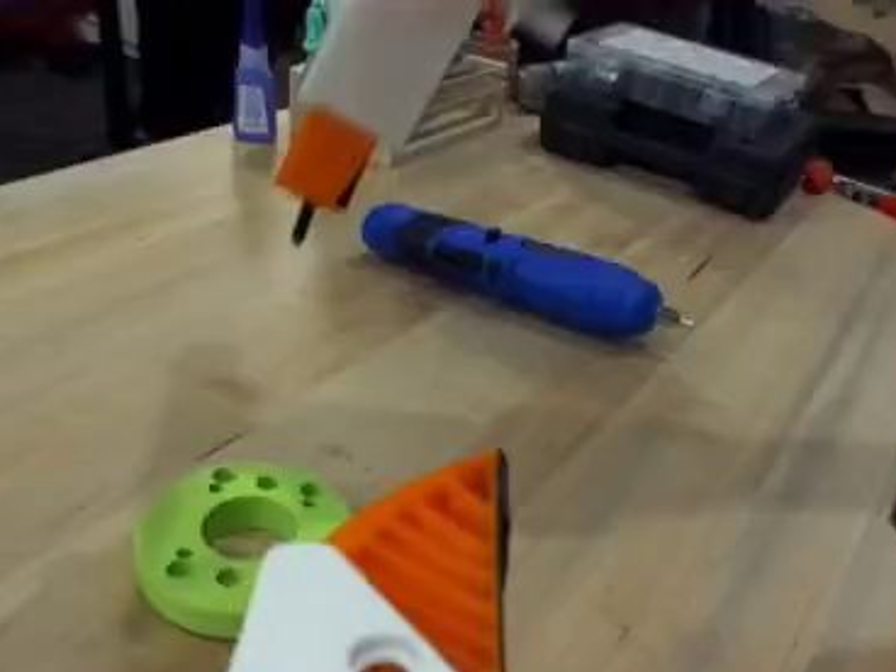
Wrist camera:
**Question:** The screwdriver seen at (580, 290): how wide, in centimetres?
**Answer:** 4.3 centimetres

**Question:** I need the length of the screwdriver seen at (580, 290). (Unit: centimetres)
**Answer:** 23.2 centimetres

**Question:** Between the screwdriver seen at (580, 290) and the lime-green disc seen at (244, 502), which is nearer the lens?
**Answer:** the lime-green disc

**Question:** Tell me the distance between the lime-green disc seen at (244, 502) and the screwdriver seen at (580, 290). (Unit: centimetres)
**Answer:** 26.6 centimetres

